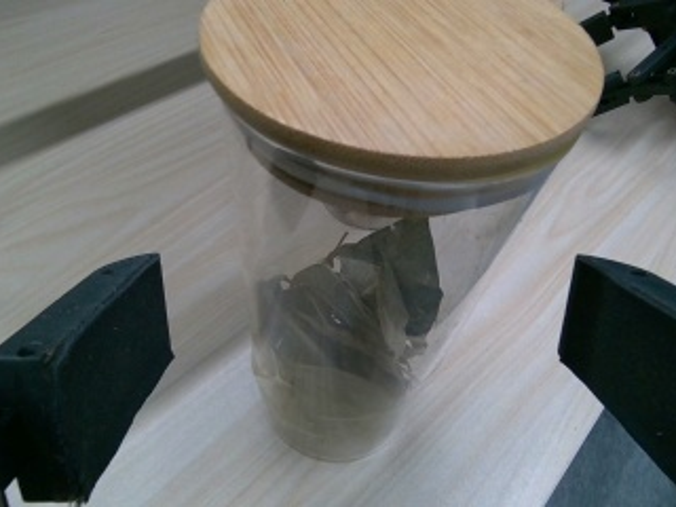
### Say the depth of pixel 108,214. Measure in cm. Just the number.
25.3

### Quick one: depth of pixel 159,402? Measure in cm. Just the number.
19.4

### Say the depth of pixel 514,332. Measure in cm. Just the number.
22.7

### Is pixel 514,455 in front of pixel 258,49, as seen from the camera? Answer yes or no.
No

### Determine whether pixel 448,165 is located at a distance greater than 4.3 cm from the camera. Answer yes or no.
Yes

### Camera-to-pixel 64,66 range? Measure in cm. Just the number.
33.7

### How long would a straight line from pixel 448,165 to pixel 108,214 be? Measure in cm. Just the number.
24.2

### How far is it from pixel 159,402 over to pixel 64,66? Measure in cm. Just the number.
28.1

